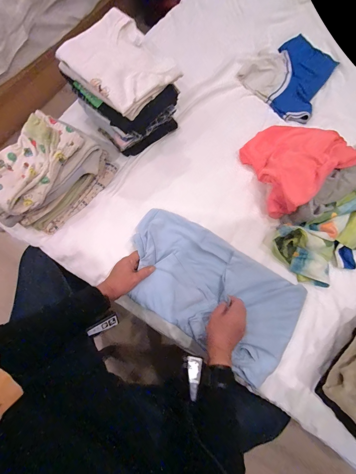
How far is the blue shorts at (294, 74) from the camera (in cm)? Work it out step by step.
Opposite edges: (242, 65), (311, 115)
True span: about 29.1 cm
Span in the image = sqrt((311 - 242)^2 + (115 - 65)^2) = 85 px
Focal length: about 240 px
Distance = focal length * true span / span in the image = 240 * 29.1 / 85 = 82.2 cm
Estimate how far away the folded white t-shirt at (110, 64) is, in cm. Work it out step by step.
Opposite edges: (68, 40), (138, 114)
True span: about 24.0 cm
Span in the image = sqrt((138 - 68)^2 + (114 - 40)^2) = 102 px
Distance = focal length * true span / span in the image = 240 * 24.0 / 102 = 56.5 cm
